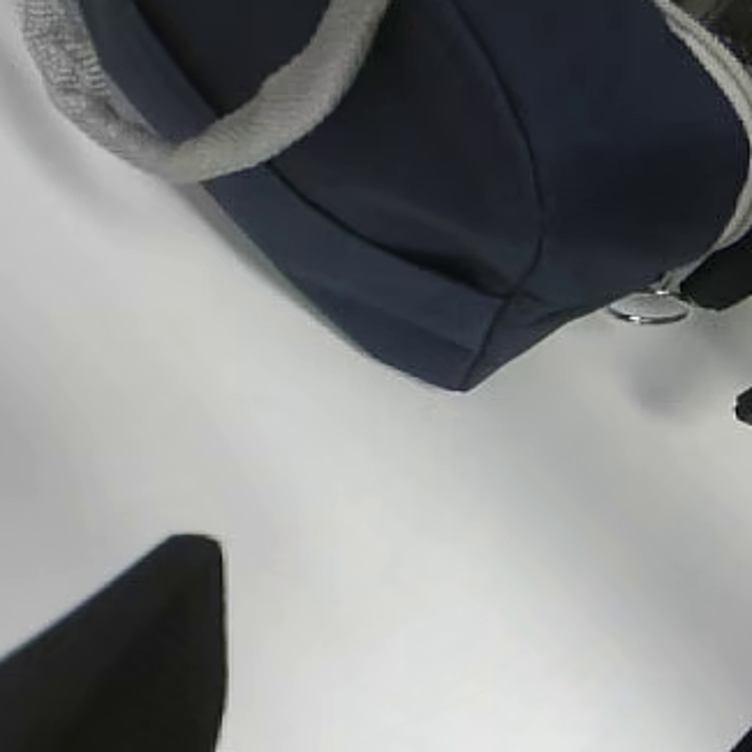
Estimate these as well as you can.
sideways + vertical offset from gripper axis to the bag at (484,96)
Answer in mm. left 5 millimeters; up 46 millimeters
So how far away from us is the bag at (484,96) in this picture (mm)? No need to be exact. 209 millimeters
